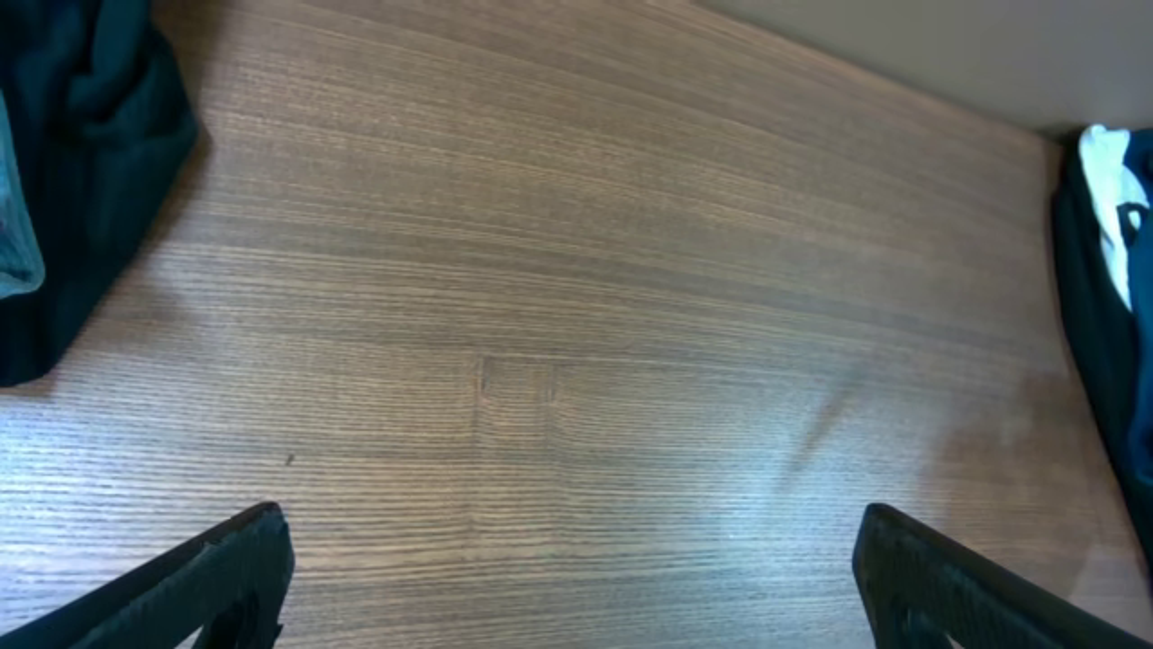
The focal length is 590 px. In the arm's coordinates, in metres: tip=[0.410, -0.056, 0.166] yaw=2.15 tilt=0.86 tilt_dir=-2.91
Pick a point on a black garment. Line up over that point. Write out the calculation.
Black garment: pixel (90, 74)
Spot straight below the gripper: (419, 530)
Error right in the image ≈ -0.147 m
Error up in the image ≈ 0.165 m
Image right, in the arm's axes = (cos(yaw), sin(yaw)) = (cos(2.15), sin(2.15)) = (-0.547, 0.837)
Image up, in the arm's axes = (-sin(yaw), cos(yaw)) = (-0.837, -0.547)
Move = error right · image right + error up · image up = -0.147 · (-0.547, 0.837) + 0.165 · (-0.837, -0.547) = (-0.058, -0.213) m
New position = tip + move = (0.410, -0.056) + (-0.058, -0.213) = (0.352, -0.269) m
Length of the move = √((-0.058)² + (-0.213)²) = 0.221 m
Lined up to begin with (within 0.02 m)? 0.221 ≥ 0.02, so no
